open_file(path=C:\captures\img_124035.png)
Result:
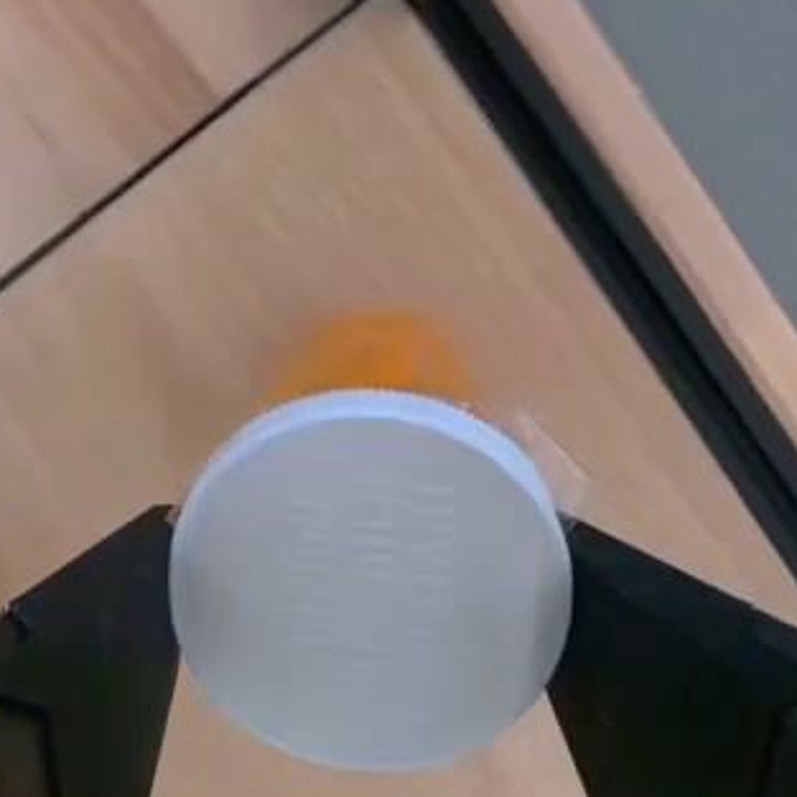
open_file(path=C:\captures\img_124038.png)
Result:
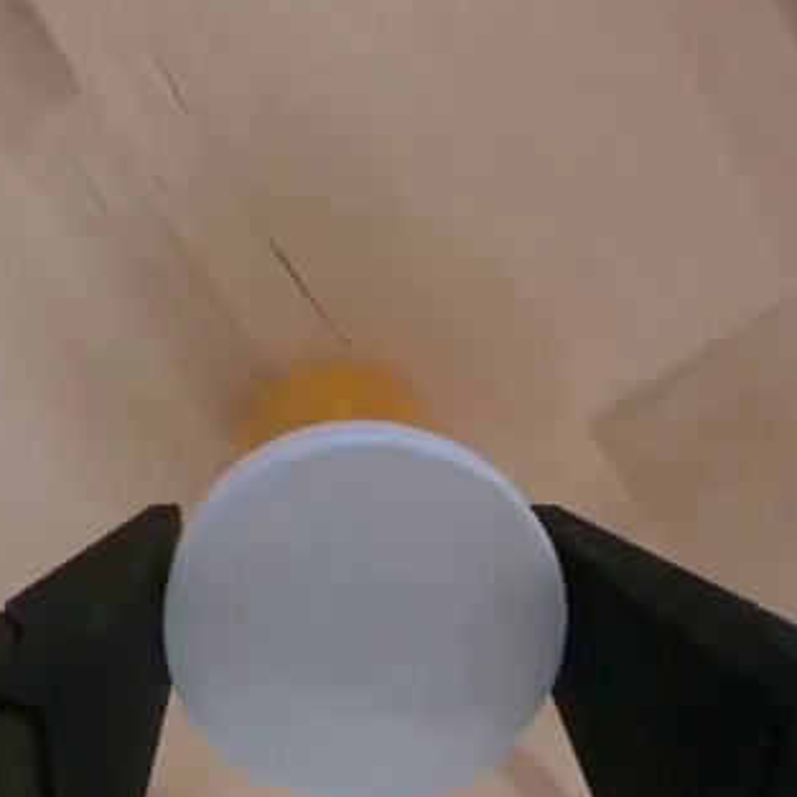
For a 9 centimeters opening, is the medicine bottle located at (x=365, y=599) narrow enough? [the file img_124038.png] Yes
